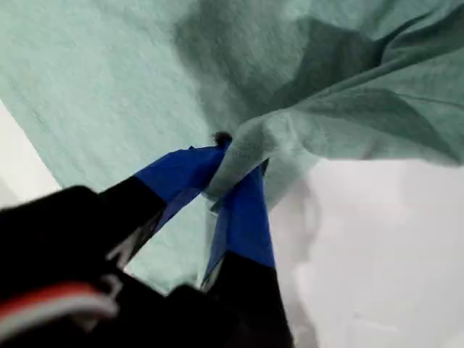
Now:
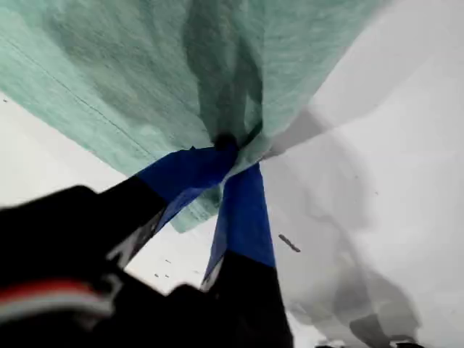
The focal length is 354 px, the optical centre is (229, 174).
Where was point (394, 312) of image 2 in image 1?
[300, 335]
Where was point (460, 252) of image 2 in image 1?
[334, 287]
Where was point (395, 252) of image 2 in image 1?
[299, 284]
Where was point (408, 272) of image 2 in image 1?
[307, 300]
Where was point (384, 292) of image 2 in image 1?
[294, 316]
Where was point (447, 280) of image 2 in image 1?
[330, 309]
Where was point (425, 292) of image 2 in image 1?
[319, 318]
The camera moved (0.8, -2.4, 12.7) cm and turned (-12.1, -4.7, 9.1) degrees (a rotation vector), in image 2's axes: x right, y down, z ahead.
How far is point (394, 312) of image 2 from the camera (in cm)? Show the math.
Same point in image 1: (300, 335)
Lens distortion: small
Corrected for the turn = (300, 335) rotated by (12.1, 4.7, -9.1) degrees = (343, 240)
Disparity in y = 240 − 312 = -72 px
Pixels from centre = 240 − 174 = 66 px
Depth = (focal length × move down − pixels from centre × move ahead) / disparity = (354 × (-2.4) − 66 × 12.7) / (-72) = (-849.6 − 838.2) / (-72) = -1687.8 / (-72) = 23.4 cm
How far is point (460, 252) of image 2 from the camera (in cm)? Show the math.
Same point in image 1: (334, 287)
Lens distortion: small
Corrected for the turn = (334, 287) rotated by (12.1, 4.7, -9.1) degrees = (372, 191)
Disparity in x = 372 − 460 = -88 px
Pixels from centre = 372 − 229 = 143 px
Depth = (focal length × move right − pixels from centre × move ahead) / disparity = (354 × 0.8 − 143 × 12.7) / (-88) = (283.2 − 1816.1) / (-88) = -1532.9 / (-88) = 17.4 cm
